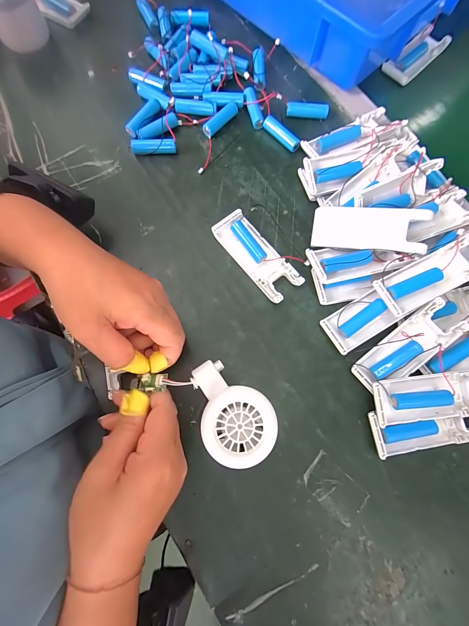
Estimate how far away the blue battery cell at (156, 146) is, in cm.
31.5
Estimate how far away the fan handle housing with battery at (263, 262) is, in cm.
28.9
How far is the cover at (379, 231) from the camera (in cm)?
26.6
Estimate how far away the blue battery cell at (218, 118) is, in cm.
32.7
